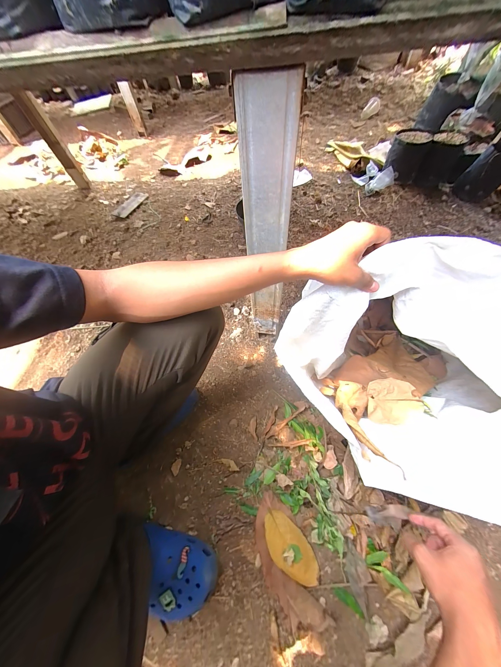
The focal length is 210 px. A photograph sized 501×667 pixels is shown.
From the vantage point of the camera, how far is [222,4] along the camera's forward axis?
19.7 centimetres

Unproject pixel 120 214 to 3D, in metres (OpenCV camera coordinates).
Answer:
(-0.684, -0.624, 1.109)

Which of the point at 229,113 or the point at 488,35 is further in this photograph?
the point at 229,113

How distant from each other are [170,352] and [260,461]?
38.6cm

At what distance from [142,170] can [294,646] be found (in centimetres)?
219.7

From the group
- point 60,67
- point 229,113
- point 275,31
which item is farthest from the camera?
point 229,113

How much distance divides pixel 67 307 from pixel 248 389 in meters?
0.46

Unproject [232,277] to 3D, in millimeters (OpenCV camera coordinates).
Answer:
(-20, -61, 228)

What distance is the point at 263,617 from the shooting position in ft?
1.25

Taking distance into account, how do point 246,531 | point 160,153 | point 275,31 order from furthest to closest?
point 160,153 → point 246,531 → point 275,31

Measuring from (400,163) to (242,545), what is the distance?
5.482ft

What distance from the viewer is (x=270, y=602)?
1.283ft

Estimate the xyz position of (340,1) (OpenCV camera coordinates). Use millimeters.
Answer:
(83, -307, 195)

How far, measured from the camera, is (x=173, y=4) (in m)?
0.21

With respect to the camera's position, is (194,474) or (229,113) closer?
(194,474)

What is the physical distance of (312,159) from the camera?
4.427 ft

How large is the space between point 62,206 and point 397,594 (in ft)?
6.94

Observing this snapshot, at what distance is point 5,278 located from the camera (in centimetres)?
17.1

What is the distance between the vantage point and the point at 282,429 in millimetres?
541

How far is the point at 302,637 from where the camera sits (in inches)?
14.65

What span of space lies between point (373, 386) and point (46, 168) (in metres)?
2.72

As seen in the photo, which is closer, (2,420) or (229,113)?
(2,420)

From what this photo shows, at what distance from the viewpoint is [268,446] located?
0.52 m
